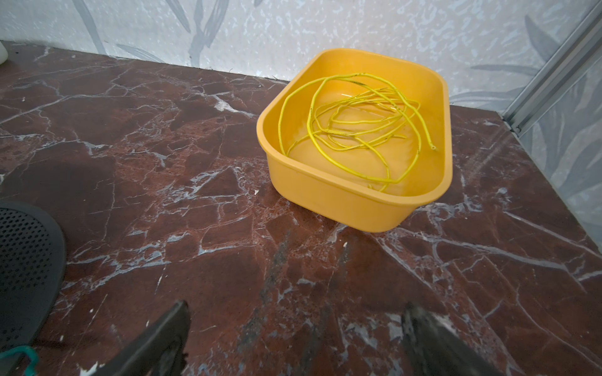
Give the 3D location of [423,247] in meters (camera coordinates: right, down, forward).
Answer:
(0.121, 0.051, 0.197)

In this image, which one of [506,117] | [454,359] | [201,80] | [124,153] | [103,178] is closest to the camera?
[454,359]

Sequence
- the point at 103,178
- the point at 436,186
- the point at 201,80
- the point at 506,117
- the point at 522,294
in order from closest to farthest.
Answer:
the point at 436,186 < the point at 522,294 < the point at 103,178 < the point at 201,80 < the point at 506,117

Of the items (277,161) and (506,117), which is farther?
(506,117)

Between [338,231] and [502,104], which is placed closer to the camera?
[338,231]

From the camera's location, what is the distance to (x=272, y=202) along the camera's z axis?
0.218 metres

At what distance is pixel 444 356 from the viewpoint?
6.7 centimetres

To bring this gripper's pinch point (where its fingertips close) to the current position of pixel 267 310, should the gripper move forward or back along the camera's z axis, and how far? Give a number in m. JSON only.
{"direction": "forward", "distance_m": 0.065}

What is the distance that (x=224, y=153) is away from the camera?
0.849 feet

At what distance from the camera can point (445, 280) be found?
0.591 feet

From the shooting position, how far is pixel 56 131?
268 mm

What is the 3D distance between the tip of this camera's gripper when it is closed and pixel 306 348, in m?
0.075

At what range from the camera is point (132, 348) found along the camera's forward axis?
6.7cm

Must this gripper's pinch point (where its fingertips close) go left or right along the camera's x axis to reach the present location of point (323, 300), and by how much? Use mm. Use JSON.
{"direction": "right", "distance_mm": 25}

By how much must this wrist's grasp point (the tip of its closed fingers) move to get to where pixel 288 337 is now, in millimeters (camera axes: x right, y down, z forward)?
(-2, 48, 56)

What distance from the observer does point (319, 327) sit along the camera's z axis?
155 millimetres

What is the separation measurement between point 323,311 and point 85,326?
0.169 metres

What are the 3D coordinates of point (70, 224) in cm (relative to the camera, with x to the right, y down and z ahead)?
(-20.3, 3.0, 19.3)

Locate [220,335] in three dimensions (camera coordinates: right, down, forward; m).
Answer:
(-0.051, 0.096, 0.149)

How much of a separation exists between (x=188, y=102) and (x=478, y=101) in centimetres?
50.3

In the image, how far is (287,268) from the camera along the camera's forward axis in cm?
17.9

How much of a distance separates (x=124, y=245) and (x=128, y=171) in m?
0.089

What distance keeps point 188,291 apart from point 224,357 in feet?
0.172

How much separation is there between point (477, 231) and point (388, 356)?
151mm

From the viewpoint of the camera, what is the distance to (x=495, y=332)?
0.159m

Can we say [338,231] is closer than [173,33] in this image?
Yes

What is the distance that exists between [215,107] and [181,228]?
0.193m
